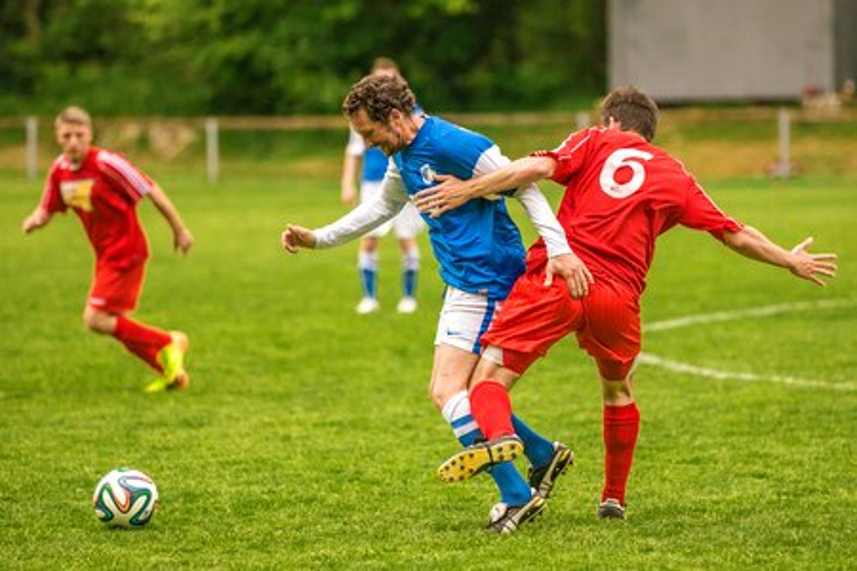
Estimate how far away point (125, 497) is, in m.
13.047
